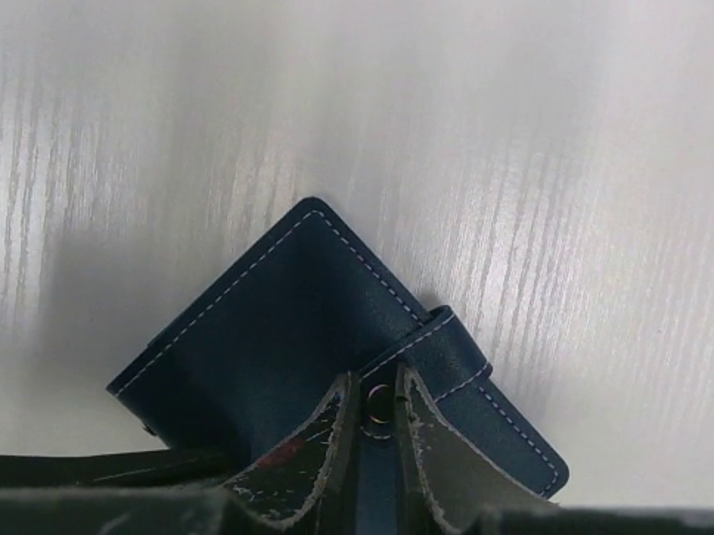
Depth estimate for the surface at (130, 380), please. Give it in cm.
15.2 centimetres
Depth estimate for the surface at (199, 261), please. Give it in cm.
15.1 centimetres
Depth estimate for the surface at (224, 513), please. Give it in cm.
3.3 centimetres
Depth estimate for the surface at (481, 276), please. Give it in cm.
15.3 centimetres
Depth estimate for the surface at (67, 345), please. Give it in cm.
15.4 centimetres
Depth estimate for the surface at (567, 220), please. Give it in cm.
15.1 centimetres
